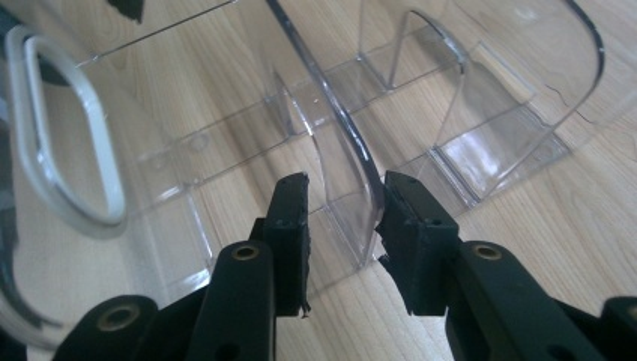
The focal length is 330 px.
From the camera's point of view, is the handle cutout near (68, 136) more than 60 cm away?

No

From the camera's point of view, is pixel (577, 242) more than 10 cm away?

Yes

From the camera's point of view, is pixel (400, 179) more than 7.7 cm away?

Yes

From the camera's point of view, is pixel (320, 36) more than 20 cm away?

Yes

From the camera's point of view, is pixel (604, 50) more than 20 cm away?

Yes

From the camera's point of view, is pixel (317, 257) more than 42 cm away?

No

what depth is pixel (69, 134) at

25.1 cm

